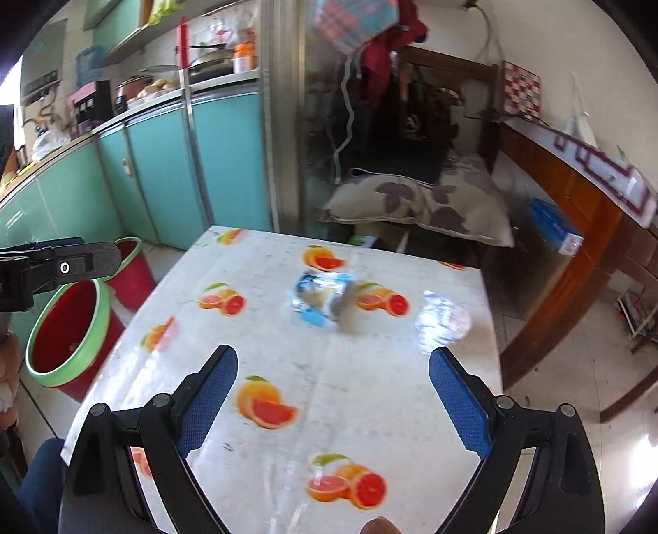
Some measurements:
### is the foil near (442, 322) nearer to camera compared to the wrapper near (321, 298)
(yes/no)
yes

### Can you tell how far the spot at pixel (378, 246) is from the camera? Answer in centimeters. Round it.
76

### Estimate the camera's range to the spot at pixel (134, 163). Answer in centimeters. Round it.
81

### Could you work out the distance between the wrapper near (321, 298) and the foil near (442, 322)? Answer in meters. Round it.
0.16

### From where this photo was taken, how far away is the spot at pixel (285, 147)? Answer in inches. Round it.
15

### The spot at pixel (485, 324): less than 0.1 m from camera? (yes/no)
no

